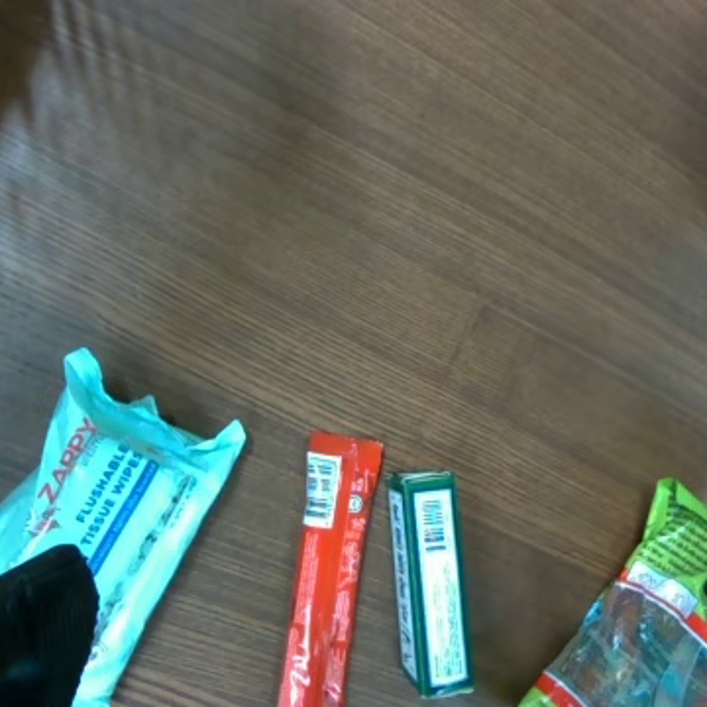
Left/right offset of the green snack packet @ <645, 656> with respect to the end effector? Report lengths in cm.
right: 12
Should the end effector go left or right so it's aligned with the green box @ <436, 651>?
right
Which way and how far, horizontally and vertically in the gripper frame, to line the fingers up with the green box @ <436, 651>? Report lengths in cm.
right: 1 / down: 16
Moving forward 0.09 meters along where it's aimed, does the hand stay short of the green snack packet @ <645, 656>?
yes
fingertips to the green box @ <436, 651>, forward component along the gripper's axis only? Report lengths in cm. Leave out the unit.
12
